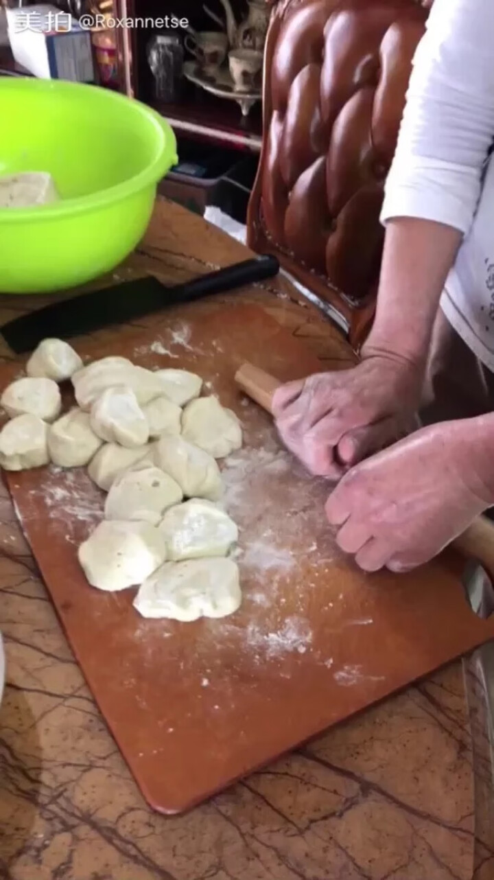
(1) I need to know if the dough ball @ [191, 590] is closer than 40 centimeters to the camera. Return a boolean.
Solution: False
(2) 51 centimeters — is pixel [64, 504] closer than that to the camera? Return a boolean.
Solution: False
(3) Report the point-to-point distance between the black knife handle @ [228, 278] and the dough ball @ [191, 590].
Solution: roughly 34.9 centimeters
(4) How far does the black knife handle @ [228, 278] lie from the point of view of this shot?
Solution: Maybe 106.2 centimeters.
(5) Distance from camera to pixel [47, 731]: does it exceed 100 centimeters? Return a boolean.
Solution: False
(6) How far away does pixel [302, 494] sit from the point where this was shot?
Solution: Maybe 89.8 centimeters.
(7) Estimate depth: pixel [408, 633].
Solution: I'd say 80.6 centimeters.
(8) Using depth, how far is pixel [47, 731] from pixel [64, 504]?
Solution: Somewhere around 18.9 centimeters.
